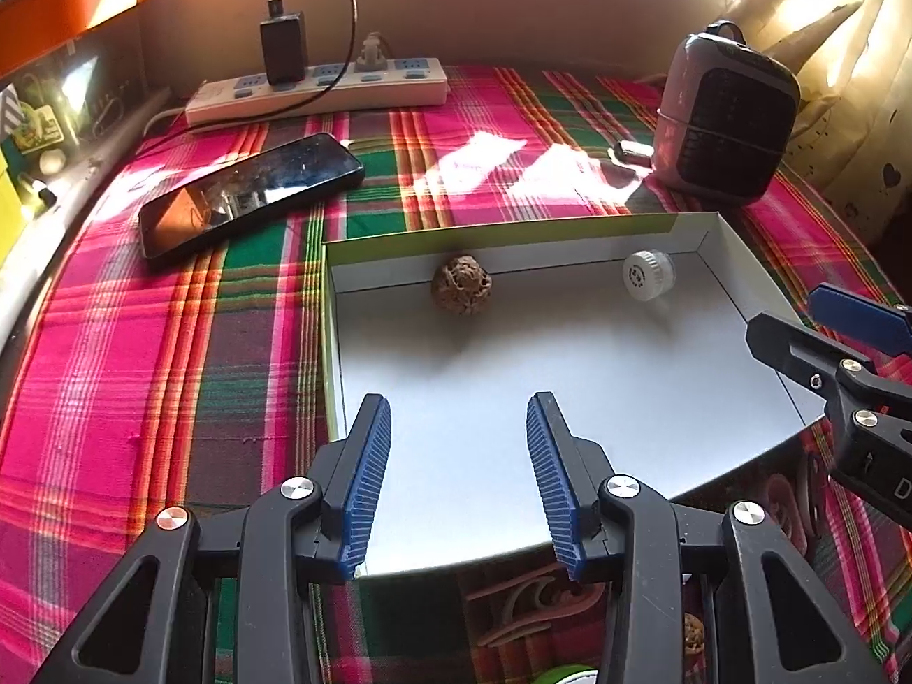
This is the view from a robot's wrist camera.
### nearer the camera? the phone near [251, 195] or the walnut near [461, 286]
the walnut

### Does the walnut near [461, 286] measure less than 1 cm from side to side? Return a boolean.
false

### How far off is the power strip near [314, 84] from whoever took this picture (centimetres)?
about 34.6 cm

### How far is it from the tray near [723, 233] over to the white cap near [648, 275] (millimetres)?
about 77 mm

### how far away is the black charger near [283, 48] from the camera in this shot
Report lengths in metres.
about 0.322 m

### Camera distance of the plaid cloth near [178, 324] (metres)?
about 0.198 m

